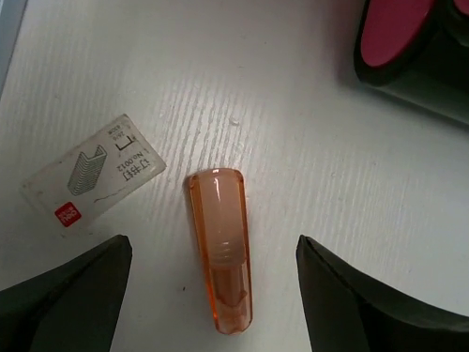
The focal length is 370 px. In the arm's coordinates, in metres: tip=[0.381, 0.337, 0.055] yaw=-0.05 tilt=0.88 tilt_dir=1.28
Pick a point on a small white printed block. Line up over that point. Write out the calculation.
Small white printed block: at (91, 174)
Where the gripper would land: (197, 236)
Offset right in the picture ≈ -0.047 m
Offset up in the picture ≈ 0.029 m
Picture right, in the arm's axes = (cos(yaw), sin(yaw)) = (cos(-0.05), sin(-0.05)) = (0.999, -0.050)
Picture up, in the arm's axes = (-sin(yaw), cos(yaw)) = (0.050, 0.999)
Move = offset right × picture right + offset up × picture up = -0.047 × (0.999, -0.050) + 0.029 × (0.050, 0.999) = (-0.046, 0.031) m
Target = tip + move = (0.381, 0.337) + (-0.046, 0.031) = (0.335, 0.368) m
Distance to move = √((-0.046)² + 0.031²) = 0.055 m
Lined up to begin with (within 0.02 m)? 0.055 ≥ 0.02, so no
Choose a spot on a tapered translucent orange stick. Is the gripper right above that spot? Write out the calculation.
Tapered translucent orange stick: at (222, 252)
Where the gripper would land: (197, 236)
Offset right in the picture ≈ 0.012 m
Offset up in the picture ≈ -0.007 m
Picture right, in the arm's axes = (cos(yaw), sin(yaw)) = (cos(-0.05), sin(-0.05)) = (0.999, -0.050)
Picture up, in the arm's axes = (-sin(yaw), cos(yaw)) = (0.050, 0.999)
Move = offset right × picture right + offset up × picture up = 0.012 × (0.999, -0.050) + (-0.007) × (0.050, 0.999) = (0.012, -0.008) m
Target = tip + move = (0.381, 0.337) + (0.012, -0.008) = (0.393, 0.329) m
Distance to move = √(0.012² + (-0.008)²) = 0.014 m
Lined up (within 0.02 m)? 0.014 < 0.02, so yes
